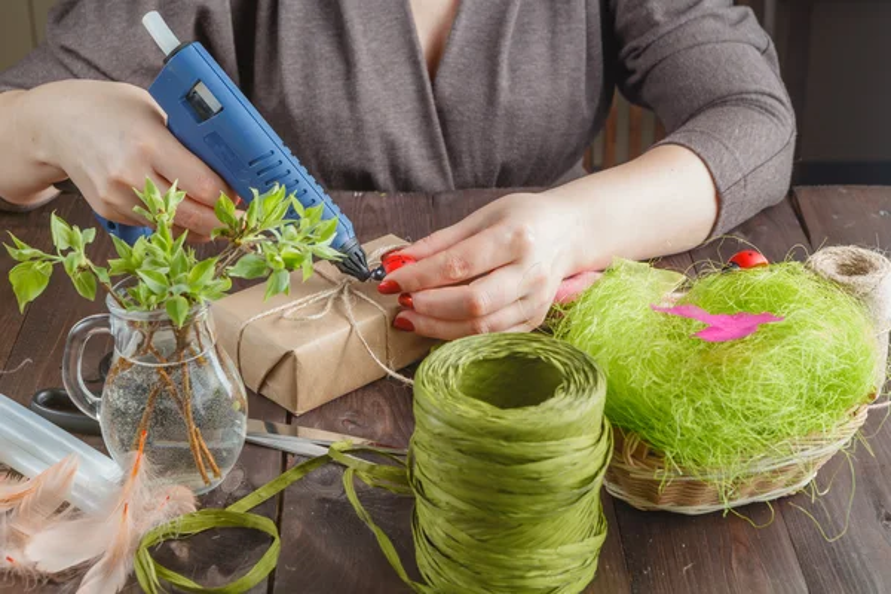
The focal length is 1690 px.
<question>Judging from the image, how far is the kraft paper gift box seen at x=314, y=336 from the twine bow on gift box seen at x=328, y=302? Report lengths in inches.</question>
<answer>1.3 in</answer>
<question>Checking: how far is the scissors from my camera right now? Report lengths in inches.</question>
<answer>35.9 in</answer>
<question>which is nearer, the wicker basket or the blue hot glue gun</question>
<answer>The wicker basket</answer>
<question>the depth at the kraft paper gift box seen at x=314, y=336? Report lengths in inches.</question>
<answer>37.1 in</answer>
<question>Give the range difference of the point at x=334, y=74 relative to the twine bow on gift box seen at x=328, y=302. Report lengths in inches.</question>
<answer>11.0 in</answer>
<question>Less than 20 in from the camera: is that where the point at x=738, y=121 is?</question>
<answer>No</answer>
